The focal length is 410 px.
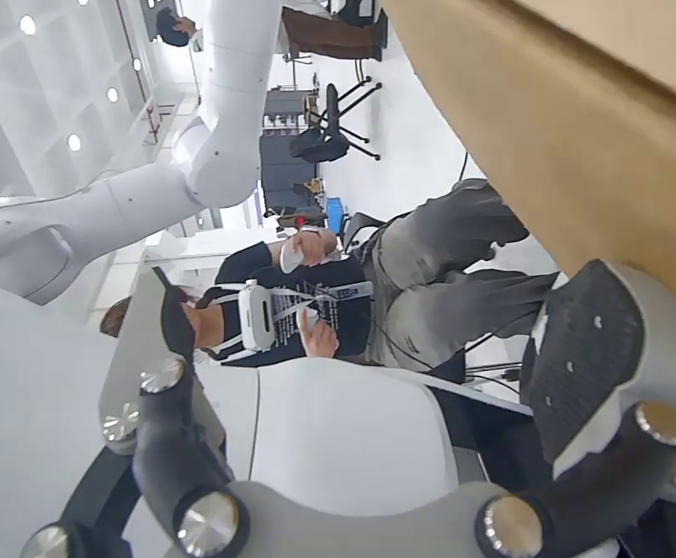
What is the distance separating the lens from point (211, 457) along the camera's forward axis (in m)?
0.078

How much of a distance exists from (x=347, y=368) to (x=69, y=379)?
24.4 cm

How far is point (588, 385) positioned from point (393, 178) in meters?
3.018

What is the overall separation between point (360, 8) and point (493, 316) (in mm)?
2910

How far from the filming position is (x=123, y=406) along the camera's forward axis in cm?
9.0

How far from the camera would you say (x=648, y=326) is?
0.231 feet

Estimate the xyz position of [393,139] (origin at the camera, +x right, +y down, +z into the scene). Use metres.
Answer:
(0.379, -1.013, 2.898)

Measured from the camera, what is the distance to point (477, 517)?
58 millimetres

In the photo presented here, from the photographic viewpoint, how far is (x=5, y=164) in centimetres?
452.8

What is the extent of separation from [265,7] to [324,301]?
76.9cm

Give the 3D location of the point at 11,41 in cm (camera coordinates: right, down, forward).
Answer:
(-352.7, -253.2, 427.7)

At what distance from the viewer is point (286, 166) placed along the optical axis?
5150 millimetres

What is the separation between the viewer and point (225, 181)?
55.0cm

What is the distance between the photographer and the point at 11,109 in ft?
14.430

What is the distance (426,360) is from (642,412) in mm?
902

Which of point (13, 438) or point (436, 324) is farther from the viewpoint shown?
point (436, 324)

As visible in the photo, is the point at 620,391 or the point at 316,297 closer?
the point at 620,391

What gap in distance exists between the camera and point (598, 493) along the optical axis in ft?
0.195

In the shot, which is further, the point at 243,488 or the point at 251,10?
the point at 251,10

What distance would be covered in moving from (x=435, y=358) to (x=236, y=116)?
668 mm

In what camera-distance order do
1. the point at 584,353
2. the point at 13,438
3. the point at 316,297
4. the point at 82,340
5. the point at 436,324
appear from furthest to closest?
the point at 316,297, the point at 436,324, the point at 82,340, the point at 13,438, the point at 584,353

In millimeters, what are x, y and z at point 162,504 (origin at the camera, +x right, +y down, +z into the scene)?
(-29, 36, 69)

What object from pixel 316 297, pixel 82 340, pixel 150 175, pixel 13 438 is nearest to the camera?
pixel 13 438
